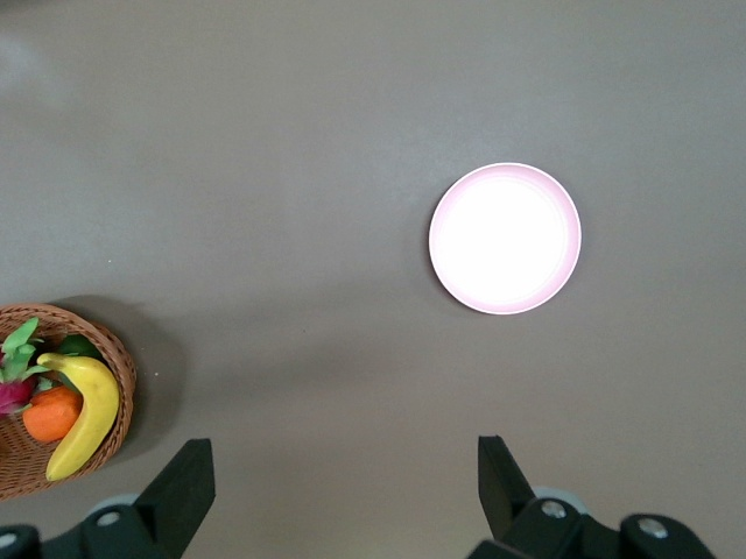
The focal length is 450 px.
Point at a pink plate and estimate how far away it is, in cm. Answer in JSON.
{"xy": [506, 224], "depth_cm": 59.3}
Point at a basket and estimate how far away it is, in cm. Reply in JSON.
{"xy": [25, 457], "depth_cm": 62.1}
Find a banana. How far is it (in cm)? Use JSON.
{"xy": [91, 377], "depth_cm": 52.9}
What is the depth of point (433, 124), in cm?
58.9
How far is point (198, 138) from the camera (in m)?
0.599
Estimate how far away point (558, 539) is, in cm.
9.3
